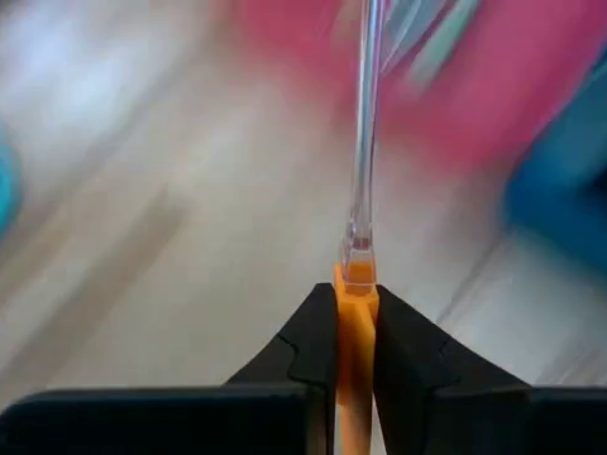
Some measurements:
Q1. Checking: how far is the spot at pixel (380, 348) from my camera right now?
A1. 82 millimetres.

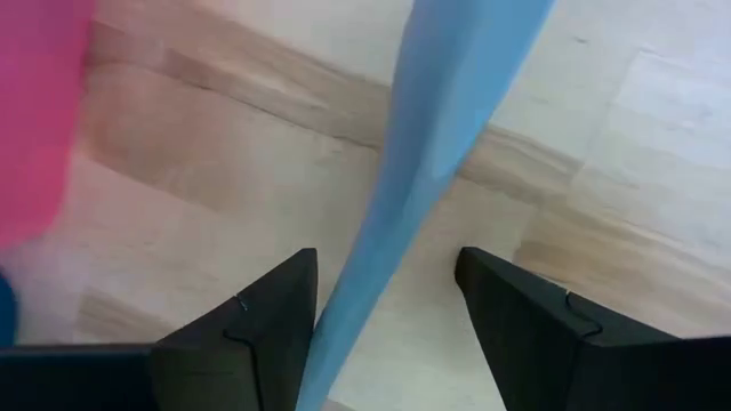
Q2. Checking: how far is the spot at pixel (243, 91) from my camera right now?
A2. 111 millimetres.

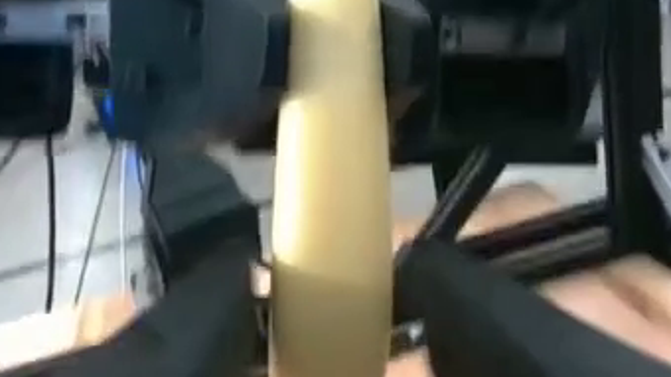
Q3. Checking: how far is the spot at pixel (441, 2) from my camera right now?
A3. 169 millimetres.

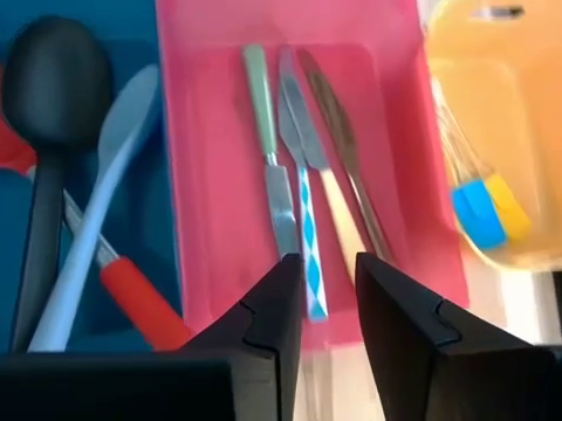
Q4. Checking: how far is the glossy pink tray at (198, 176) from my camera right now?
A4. 306 millimetres.

